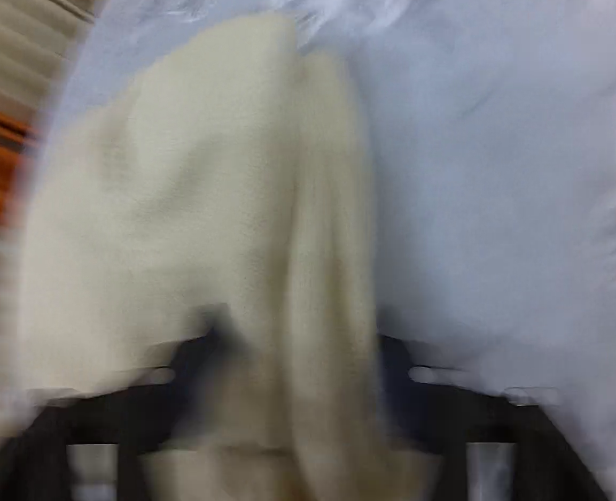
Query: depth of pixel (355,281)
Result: Maybe 10.6 centimetres.
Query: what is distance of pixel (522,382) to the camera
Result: Maybe 9.6 centimetres.
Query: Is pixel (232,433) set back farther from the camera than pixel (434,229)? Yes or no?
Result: No
